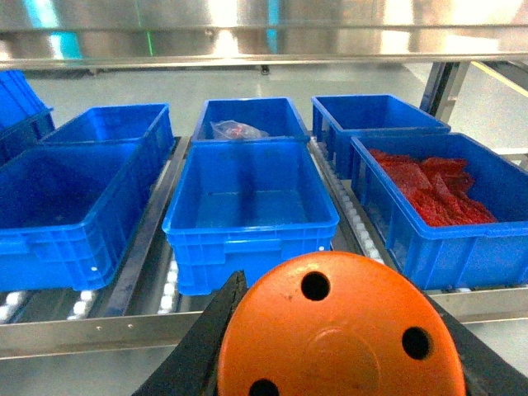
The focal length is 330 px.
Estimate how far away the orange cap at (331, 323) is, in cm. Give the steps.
Actual span ~ 4.4 cm
Endpoints: (228, 323), (444, 323)
Span in pixels = 444 - 228 = 216 px
Depth = focal length * actual span / span in pixels = 330 * 4.4 / 216 = 6.7 cm
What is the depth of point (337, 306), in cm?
6.6
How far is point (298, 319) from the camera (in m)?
0.065
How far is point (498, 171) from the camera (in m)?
0.870
